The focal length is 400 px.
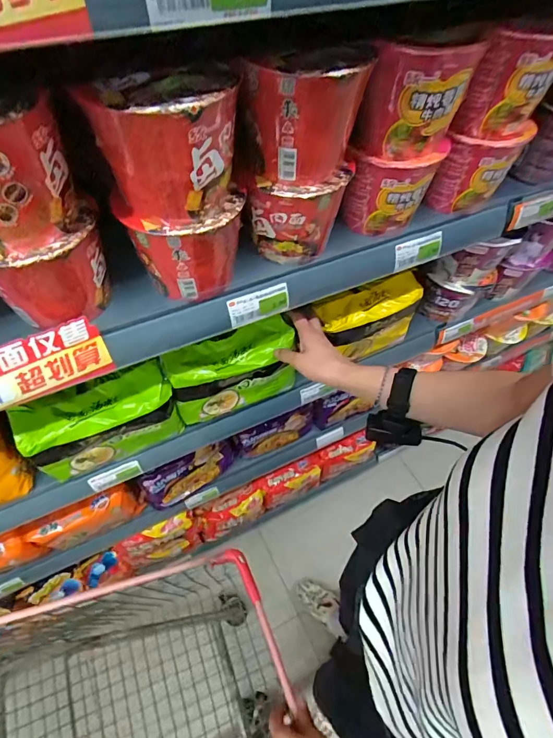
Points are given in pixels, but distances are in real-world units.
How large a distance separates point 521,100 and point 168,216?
42.3 cm

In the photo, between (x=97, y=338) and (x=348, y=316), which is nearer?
(x=97, y=338)

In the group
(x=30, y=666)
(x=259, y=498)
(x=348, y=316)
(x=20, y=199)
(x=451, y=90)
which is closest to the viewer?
(x=20, y=199)

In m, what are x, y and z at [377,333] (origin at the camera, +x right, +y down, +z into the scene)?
(0.181, -0.064, 0.713)

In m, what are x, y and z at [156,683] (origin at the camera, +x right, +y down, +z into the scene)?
(-0.223, 0.585, 0.742)

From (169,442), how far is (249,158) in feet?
1.516

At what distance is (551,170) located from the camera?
1.891ft

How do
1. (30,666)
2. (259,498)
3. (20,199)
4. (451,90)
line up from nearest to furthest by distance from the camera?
(20,199) → (451,90) → (30,666) → (259,498)

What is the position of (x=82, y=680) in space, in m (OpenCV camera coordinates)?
(-0.364, 0.585, 0.749)

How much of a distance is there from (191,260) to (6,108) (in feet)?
0.589

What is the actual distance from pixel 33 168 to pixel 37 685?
2.973 ft

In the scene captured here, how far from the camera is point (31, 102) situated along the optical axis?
288 mm

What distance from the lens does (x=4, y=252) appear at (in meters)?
0.345

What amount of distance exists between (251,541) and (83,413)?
2.900 ft

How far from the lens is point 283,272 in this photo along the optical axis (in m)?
0.502

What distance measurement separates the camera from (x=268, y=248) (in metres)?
0.486

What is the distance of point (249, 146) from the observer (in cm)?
39.3

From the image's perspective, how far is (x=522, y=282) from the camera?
2.679 ft

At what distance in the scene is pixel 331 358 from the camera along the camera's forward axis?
531 millimetres

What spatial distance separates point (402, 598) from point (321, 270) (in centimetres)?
37.0

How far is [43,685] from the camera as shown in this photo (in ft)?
2.456

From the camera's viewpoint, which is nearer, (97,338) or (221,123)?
(221,123)

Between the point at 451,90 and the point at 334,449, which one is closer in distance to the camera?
the point at 451,90
